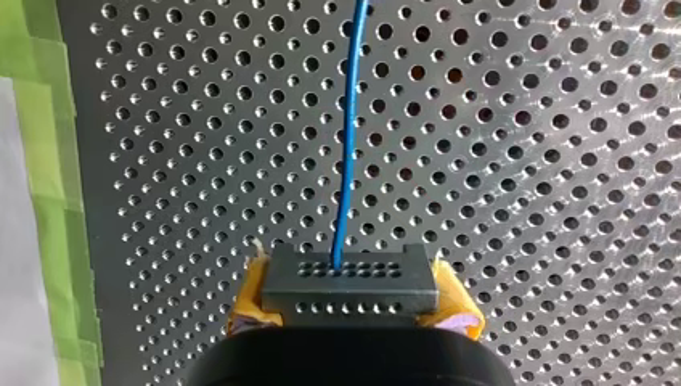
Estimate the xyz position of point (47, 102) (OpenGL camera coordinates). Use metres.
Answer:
(-0.190, 0.067, -0.312)

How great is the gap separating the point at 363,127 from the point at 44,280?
0.280m

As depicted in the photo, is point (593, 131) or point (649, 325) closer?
point (593, 131)

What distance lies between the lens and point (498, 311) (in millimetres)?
329

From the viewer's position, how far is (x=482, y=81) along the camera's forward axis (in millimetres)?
265

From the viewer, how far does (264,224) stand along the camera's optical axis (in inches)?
12.77

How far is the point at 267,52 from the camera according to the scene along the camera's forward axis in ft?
0.909

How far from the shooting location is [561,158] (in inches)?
10.87

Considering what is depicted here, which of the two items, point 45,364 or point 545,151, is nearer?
point 545,151

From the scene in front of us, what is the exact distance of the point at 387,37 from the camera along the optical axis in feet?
0.879

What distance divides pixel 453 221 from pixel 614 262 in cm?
10.0

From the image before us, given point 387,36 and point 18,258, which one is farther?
point 18,258

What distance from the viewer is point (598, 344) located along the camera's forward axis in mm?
323

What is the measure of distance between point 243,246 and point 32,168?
6.09 inches

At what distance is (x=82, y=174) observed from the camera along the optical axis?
33.0 centimetres

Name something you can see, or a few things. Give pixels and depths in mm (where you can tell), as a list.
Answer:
- blue cable (346,161)
- connector (350,280)
- desk (562,200): 286 mm

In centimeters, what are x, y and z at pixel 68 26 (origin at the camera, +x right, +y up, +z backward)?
(-16.3, 10.7, -28.9)

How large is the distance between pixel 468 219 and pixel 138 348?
0.278 m
